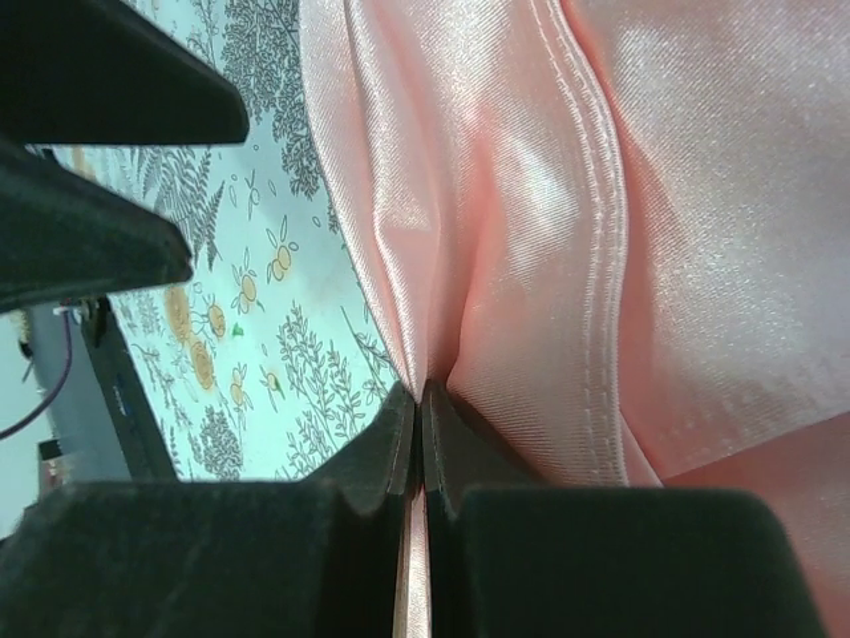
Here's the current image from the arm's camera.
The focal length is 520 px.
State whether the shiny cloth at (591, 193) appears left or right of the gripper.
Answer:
right
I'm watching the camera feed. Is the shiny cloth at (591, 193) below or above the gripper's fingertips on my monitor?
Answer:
above
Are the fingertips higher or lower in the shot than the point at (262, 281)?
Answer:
lower
